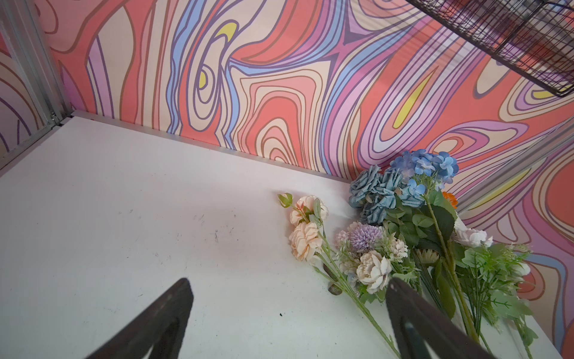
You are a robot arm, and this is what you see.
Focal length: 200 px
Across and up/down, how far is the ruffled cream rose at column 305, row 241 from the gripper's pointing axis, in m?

0.03 m right / 0.17 m down.

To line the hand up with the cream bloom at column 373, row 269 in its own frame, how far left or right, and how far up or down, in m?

0.14 m right / 0.18 m down.

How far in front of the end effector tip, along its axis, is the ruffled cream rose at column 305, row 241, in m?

0.21 m.

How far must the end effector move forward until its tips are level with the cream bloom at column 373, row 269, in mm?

163 mm.

